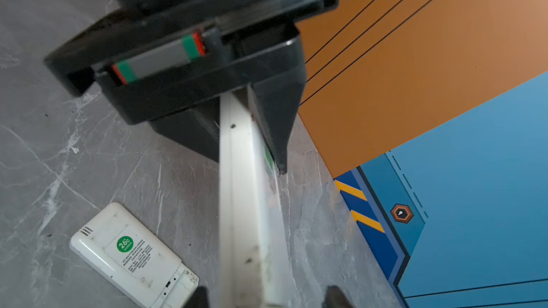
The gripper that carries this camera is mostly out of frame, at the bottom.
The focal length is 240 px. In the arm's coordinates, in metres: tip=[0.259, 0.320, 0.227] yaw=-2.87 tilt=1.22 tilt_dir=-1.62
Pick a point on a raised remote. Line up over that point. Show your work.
Raised remote: at (247, 231)
Where the gripper would land: (264, 298)
Offset right in the picture ≈ -0.023 m
Offset up in the picture ≈ 0.015 m
Picture right, in the arm's axes = (cos(yaw), sin(yaw)) = (cos(-2.87), sin(-2.87)) = (-0.963, -0.268)
Picture up, in the arm's axes = (-sin(yaw), cos(yaw)) = (0.268, -0.963)
Move = offset right · picture right + offset up · picture up = -0.023 · (-0.963, -0.268) + 0.015 · (0.268, -0.963) = (0.026, -0.008) m
Target = tip + move = (0.259, 0.320) + (0.026, -0.008) = (0.285, 0.312) m
Distance to move = √(0.026² + (-0.008)²) = 0.027 m
Lined up before the move (within 0.02 m)? 0.027 ≥ 0.02, so no
